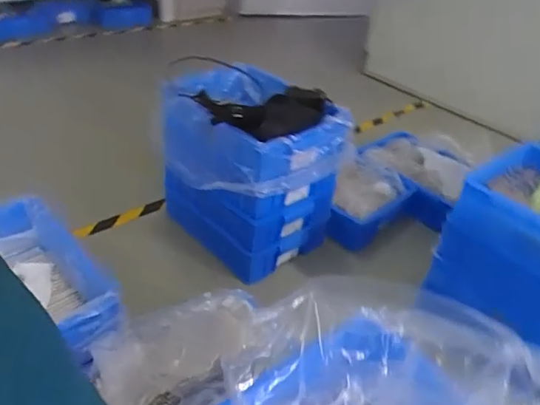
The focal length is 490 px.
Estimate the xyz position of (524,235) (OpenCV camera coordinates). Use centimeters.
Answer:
(49.8, 6.4, 96.4)

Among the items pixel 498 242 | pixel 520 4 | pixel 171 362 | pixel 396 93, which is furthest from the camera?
pixel 396 93

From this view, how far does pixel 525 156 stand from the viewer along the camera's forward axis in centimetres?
110.9

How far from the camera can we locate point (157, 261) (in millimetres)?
1468

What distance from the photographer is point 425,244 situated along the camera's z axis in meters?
1.531

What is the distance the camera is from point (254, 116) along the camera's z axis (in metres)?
1.084

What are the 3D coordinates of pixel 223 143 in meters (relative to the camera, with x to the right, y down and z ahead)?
(-0.108, -0.139, 1.149)

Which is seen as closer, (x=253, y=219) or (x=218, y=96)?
(x=253, y=219)

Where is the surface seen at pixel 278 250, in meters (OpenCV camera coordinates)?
(0.023, 0.130, 1.339)

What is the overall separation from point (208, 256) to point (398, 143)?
757mm

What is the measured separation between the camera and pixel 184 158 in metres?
1.258

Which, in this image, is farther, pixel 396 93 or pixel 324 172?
pixel 396 93

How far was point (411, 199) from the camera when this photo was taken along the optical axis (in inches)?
59.32

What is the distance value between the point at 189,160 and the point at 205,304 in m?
0.385

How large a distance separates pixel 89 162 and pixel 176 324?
0.721m

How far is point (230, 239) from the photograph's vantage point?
1.303 meters

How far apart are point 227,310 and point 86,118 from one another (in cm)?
90.0

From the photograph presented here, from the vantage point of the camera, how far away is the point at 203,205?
1261mm

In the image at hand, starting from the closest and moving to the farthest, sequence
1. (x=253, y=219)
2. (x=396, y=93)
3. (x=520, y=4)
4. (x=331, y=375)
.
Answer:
(x=520, y=4)
(x=331, y=375)
(x=253, y=219)
(x=396, y=93)

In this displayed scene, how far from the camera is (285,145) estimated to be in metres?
1.083

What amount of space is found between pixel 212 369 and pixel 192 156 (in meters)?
0.545

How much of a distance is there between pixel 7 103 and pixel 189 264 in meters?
0.820

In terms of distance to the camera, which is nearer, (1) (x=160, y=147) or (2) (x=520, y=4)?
(2) (x=520, y=4)
